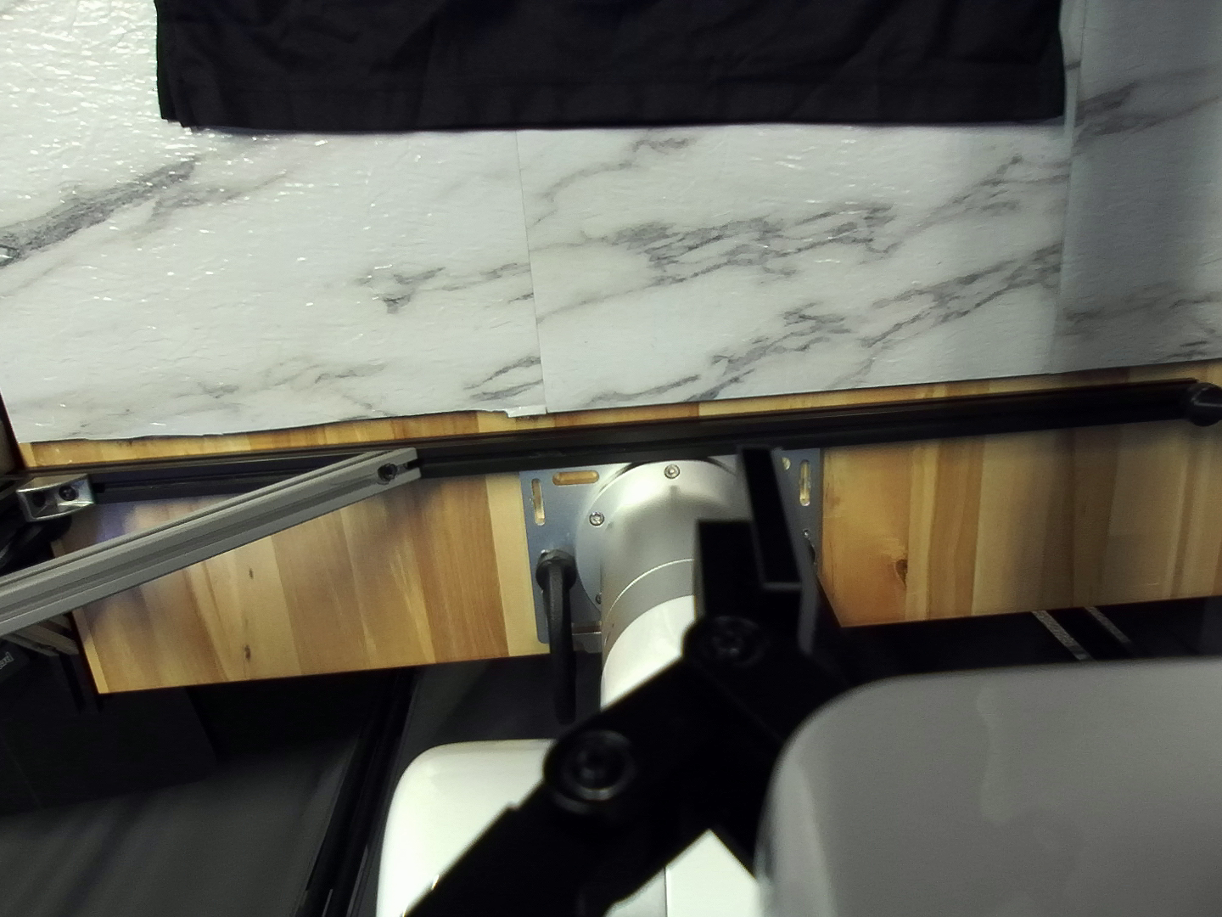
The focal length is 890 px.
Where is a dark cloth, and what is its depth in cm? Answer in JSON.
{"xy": [272, 64], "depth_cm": 45.6}
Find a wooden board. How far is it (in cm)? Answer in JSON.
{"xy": [1070, 517], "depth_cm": 58.5}
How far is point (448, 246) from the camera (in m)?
0.496
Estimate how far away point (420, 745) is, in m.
1.049
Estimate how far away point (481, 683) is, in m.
1.131
